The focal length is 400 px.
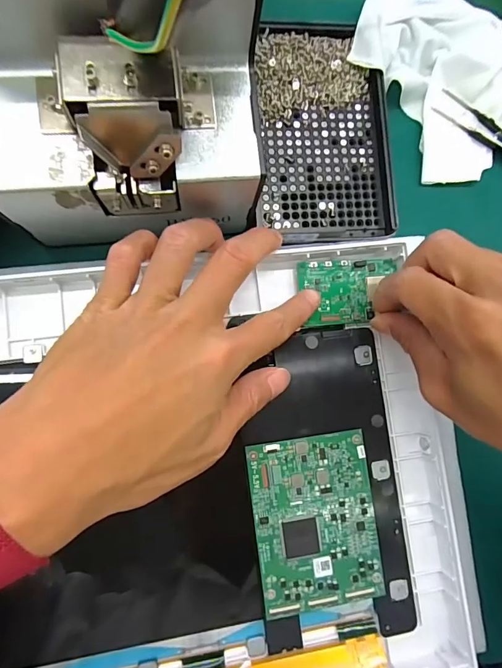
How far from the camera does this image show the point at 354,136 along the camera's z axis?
259mm

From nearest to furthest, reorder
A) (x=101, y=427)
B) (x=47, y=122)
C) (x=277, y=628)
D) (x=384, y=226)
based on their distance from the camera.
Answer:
1. (x=101, y=427)
2. (x=47, y=122)
3. (x=277, y=628)
4. (x=384, y=226)

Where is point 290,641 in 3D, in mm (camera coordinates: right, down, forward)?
(22, 173, 224)

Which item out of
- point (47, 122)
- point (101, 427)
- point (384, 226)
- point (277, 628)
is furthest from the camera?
point (384, 226)

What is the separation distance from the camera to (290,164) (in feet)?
0.827

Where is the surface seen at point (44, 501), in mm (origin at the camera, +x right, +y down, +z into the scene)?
(-70, 57, 135)

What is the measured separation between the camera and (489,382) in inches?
6.63

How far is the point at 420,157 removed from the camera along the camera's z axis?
27.6 centimetres

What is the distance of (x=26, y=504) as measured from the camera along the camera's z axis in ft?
0.433

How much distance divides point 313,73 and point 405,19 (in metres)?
0.084

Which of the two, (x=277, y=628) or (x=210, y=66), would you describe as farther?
(x=277, y=628)

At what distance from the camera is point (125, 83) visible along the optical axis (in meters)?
0.153

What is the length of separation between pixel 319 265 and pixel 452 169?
0.414 ft

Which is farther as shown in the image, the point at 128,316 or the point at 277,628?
the point at 277,628

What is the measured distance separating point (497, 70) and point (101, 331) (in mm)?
304

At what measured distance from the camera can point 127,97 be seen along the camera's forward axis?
0.154m

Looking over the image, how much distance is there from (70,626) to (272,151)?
1.324ft

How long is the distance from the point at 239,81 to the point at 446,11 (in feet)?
0.651

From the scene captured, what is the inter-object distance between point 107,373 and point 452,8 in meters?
0.331

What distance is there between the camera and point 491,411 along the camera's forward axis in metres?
0.175

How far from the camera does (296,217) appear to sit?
0.250m

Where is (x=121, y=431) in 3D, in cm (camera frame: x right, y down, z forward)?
(-4.9, 3.7, 15.1)

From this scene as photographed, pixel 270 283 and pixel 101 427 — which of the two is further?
pixel 270 283
